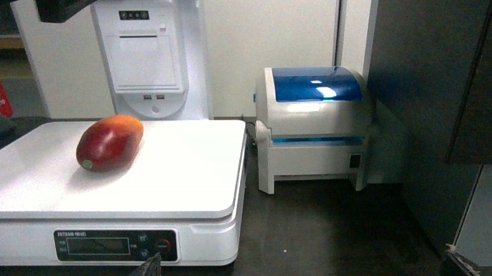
Say whether the mango is less than 60cm from the pincer tips. Reply YES or NO.
=> YES.
